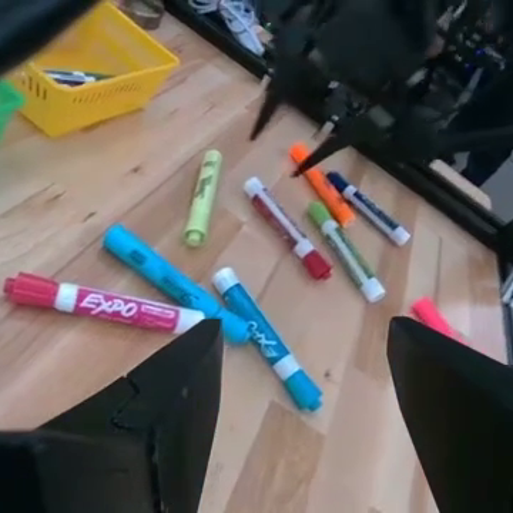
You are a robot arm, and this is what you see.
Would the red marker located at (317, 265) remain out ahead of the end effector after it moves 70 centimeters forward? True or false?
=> false
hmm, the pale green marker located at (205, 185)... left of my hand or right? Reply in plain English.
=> The side of the gripper that the pale green marker located at (205, 185) is on is the left.
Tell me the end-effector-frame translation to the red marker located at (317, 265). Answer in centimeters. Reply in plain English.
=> Using the gripper's own axes, the move from the fingertips to the red marker located at (317, 265) is 3.3 centimeters to the right, 9.1 centimeters down and 29.4 centimeters forward.
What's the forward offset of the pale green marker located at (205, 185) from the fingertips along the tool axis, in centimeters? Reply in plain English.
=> The along-axis distance from the fingertips to the pale green marker located at (205, 185) works out to 30.4 centimeters.
